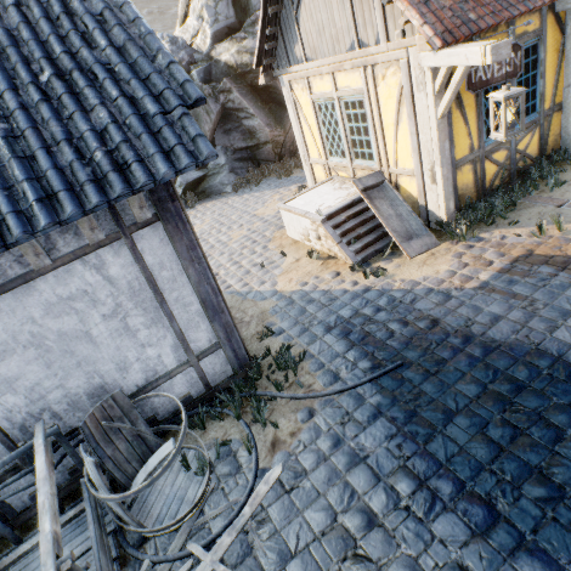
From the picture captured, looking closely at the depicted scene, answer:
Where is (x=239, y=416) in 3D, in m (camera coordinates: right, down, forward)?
(-0.53, 1.50, 4.61)

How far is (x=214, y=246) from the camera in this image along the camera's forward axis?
9.28 m

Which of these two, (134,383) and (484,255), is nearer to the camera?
(134,383)

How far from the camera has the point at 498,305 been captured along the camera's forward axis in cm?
504

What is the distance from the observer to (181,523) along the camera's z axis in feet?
12.5

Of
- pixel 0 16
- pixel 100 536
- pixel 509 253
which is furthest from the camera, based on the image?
pixel 509 253

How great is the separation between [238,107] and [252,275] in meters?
7.67

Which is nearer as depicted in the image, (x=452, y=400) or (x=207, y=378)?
(x=452, y=400)

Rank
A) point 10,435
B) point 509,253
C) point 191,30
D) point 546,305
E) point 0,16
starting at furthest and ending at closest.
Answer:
point 191,30 → point 509,253 → point 546,305 → point 10,435 → point 0,16

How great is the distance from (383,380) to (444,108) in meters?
3.94

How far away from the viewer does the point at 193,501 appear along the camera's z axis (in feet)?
13.1

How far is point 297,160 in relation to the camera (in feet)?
41.1

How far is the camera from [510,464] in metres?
3.48

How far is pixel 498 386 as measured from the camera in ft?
13.5

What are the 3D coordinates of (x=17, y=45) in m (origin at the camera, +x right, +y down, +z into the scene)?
(-2.23, -2.00, 3.05)

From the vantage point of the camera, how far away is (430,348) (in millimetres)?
4779

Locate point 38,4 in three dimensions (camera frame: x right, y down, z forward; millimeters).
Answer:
(-2134, -2434, 3151)

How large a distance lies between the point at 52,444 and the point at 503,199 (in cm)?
752

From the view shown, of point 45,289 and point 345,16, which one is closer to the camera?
point 45,289

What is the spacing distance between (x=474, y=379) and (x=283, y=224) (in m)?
5.88

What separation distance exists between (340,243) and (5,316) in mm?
4920

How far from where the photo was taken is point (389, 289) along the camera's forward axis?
594 centimetres

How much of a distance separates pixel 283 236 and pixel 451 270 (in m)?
3.80
